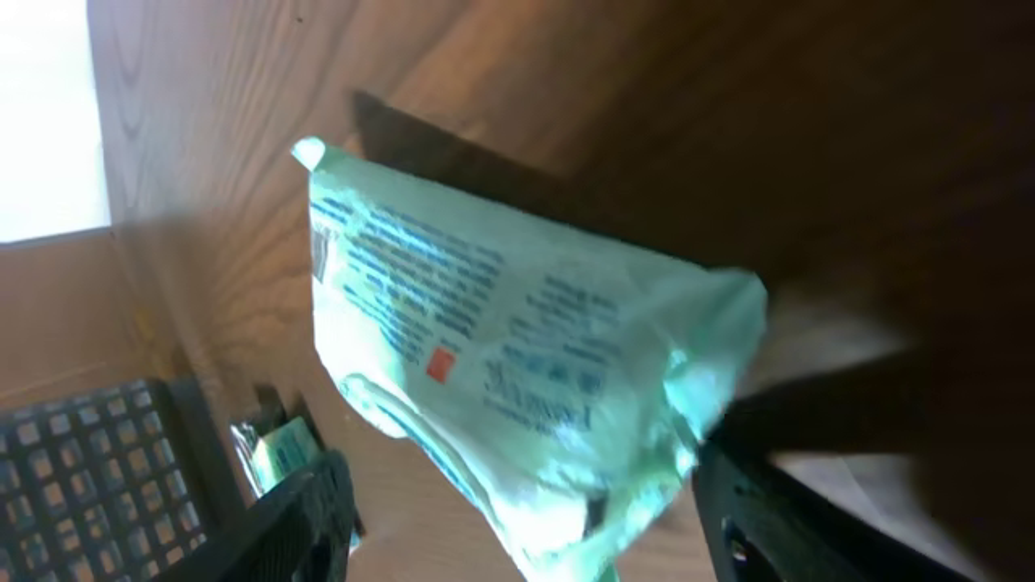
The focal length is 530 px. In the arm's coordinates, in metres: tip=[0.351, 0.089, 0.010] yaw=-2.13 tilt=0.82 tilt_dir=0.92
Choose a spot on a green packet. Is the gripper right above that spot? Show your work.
Green packet: at (518, 372)
Where the gripper would land: (511, 481)
Gap right in the picture ≈ 0.002 m
Gap up in the picture ≈ 0.024 m
Picture right, in the arm's axes = (cos(yaw), sin(yaw)) = (cos(-2.13), sin(-2.13)) = (-0.531, -0.848)
Picture up, in the arm's axes = (-sin(yaw), cos(yaw)) = (0.848, -0.531)
Move = gap right × picture right + gap up × picture up = 0.002 × (-0.531, -0.848) + 0.024 × (0.848, -0.531) = (0.019, -0.014) m
New position = tip + move = (0.351, 0.089) + (0.019, -0.014) = (0.370, 0.075) m
Distance to move = √(0.019² + (-0.014)²) = 0.024 m
Lined up (within 0.02 m)? 0.024 ≥ 0.02, so no
